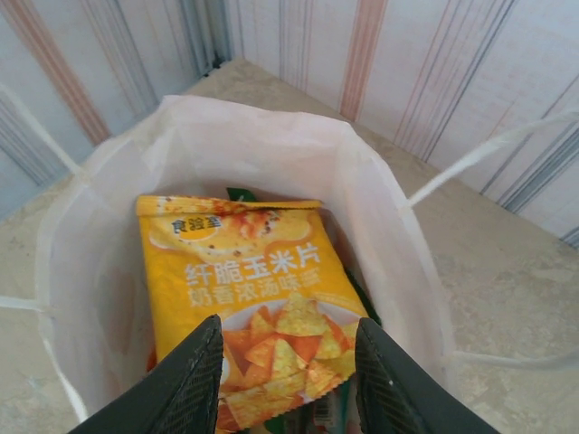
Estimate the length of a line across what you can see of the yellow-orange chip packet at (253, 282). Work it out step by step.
Physical span ≈ 13.7 cm
Endpoints: (243, 202), (272, 416)
Apparent span = sqrt((272 - 243)^2 + (416 - 202)^2) = 216 px
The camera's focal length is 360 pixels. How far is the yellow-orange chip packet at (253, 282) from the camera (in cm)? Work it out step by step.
Distance = focal length * physical span / apparent span = 360 * 13.7 / 216 = 22.8 cm
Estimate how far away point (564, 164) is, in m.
0.396
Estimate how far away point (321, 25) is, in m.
0.487
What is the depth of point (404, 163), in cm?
52.7
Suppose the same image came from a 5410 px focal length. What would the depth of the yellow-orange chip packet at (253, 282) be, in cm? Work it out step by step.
Distance = focal length * physical span / apparent span = 5410 * 13.7 / 216 = 343.1 cm
